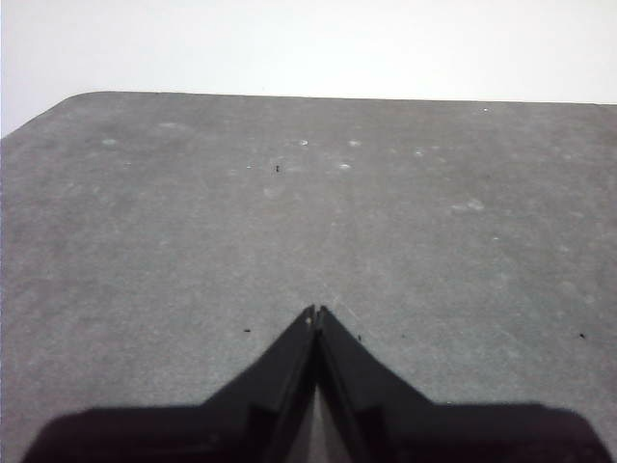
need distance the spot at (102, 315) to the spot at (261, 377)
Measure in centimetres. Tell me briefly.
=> Close to 24.1 centimeters.
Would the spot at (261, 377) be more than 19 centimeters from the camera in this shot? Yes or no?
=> No
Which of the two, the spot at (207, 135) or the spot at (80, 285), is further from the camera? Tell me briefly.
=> The spot at (207, 135), I'd say.
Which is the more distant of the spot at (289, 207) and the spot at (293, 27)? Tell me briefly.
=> The spot at (293, 27) sits farther back.
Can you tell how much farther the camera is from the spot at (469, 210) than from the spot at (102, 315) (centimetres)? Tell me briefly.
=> Approximately 12.8 centimeters.
